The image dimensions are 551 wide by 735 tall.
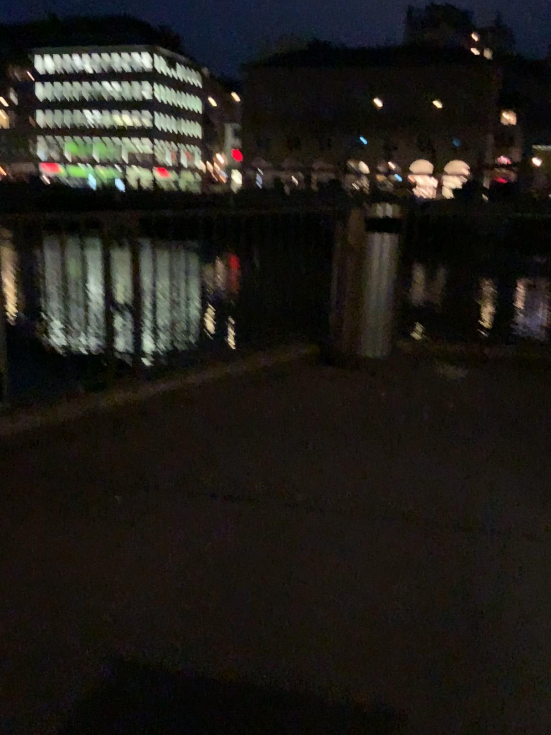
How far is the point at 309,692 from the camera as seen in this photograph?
197cm

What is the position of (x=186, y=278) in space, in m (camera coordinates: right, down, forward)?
(-0.55, -0.55, 4.45)

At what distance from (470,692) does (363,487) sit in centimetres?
132

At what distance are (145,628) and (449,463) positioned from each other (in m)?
1.83

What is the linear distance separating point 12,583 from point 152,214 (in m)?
2.32

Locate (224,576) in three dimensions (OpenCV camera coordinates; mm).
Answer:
(-176, 716, 2512)

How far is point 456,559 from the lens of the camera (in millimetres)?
2624

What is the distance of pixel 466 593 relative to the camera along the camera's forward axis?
241cm

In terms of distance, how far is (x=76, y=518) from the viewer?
2.91 metres

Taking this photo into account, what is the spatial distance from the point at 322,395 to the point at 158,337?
3.55 ft

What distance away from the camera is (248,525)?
286cm

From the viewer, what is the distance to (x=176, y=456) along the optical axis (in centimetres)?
359

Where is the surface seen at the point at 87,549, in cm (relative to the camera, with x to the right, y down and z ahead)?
(-69, 66, 268)

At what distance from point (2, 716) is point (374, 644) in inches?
40.6

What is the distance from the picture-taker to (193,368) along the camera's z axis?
4698 millimetres

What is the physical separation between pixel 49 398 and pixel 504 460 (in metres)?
2.41

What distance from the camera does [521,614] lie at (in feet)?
7.51

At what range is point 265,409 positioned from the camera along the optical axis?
4290 mm
